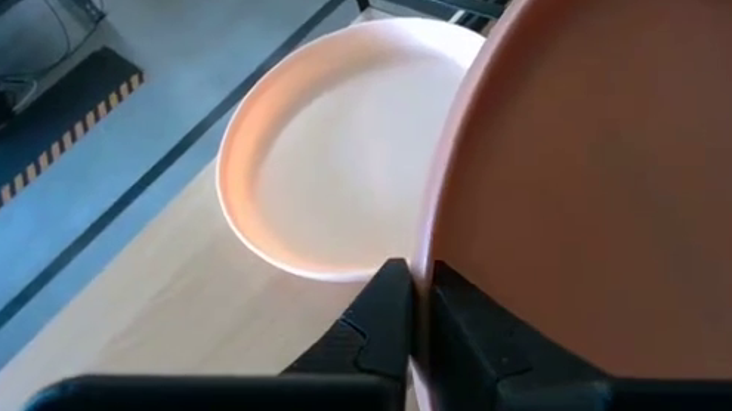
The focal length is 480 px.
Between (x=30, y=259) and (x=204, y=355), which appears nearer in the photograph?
(x=204, y=355)

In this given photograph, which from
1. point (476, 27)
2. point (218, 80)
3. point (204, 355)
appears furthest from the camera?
point (218, 80)

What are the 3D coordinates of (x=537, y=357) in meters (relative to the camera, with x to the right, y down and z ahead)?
(0.023, 0.020, 0.063)

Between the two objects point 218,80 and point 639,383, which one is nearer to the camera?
point 639,383

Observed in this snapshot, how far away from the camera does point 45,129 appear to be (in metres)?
2.217

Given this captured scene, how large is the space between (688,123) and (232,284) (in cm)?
22.7

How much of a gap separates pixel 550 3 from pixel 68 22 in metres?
3.152

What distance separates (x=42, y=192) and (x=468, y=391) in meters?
2.338

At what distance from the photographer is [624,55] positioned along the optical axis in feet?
0.381

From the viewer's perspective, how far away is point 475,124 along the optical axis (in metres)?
0.108

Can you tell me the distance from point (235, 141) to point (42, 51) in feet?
9.279

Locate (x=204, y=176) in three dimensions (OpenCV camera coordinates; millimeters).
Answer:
(-107, -19, 320)

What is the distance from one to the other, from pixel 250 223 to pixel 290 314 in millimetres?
58

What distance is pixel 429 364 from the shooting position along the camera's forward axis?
0.091 meters

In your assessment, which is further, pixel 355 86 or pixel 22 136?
pixel 22 136

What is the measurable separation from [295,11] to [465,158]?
89.79 inches

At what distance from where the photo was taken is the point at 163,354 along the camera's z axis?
10.26 inches

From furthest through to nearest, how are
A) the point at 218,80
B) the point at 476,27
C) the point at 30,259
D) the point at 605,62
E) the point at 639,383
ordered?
1. the point at 218,80
2. the point at 30,259
3. the point at 476,27
4. the point at 605,62
5. the point at 639,383

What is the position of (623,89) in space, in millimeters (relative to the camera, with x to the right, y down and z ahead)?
(65, -29, 118)

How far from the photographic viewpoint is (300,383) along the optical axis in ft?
0.118

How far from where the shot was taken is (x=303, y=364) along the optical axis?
2.46 inches

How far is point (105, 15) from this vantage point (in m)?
2.635

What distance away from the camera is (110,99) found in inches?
86.55
